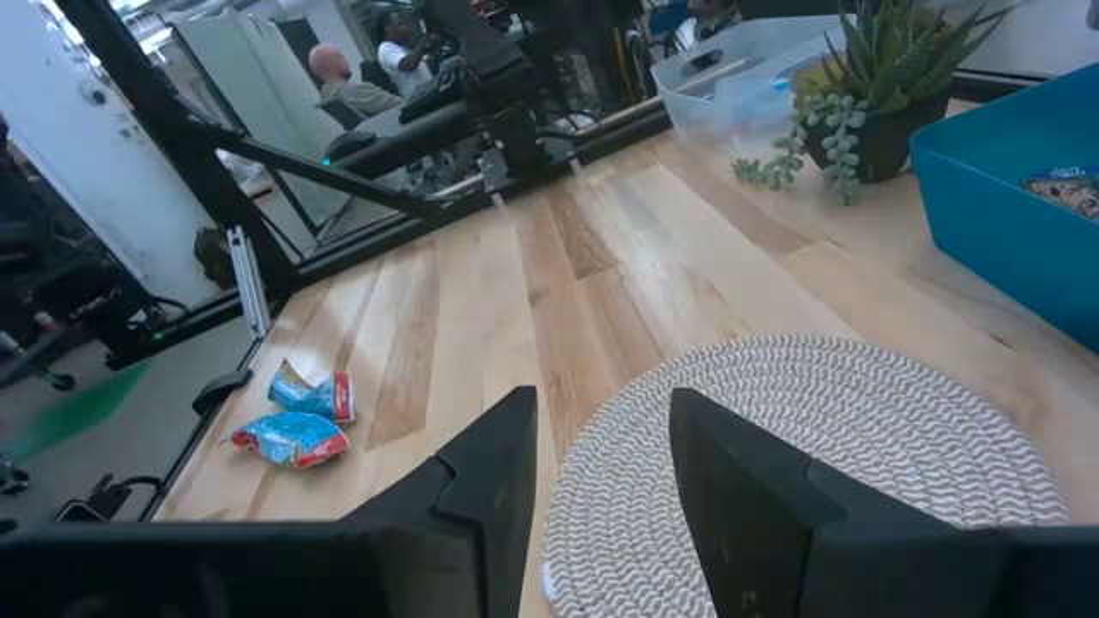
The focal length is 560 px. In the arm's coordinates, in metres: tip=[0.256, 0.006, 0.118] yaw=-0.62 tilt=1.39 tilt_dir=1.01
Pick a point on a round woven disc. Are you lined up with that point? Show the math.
Round woven disc: at (849, 400)
Where the gripper would land if lowered vertically: below the image
Offset right in the image ≈ 0.085 m
Offset up in the image ≈ 0.110 m
Image right, in the arm's axes = (cos(yaw), sin(yaw)) = (cos(-0.62), sin(-0.62)) = (0.814, -0.581)
Image up, in the arm's axes = (-sin(yaw), cos(yaw)) = (0.581, 0.814)
Move = offset right × image right + offset up × image up = 0.085 × (0.814, -0.581) + 0.110 × (0.581, 0.814) = (0.133, 0.040) m
New position = tip + move = (0.256, 0.006) + (0.133, 0.040) = (0.389, 0.046) m
Length of the move = √(0.133² + 0.040²) = 0.139 m
Lined up (within 0.02 m)? 0.139 ≥ 0.02, so no
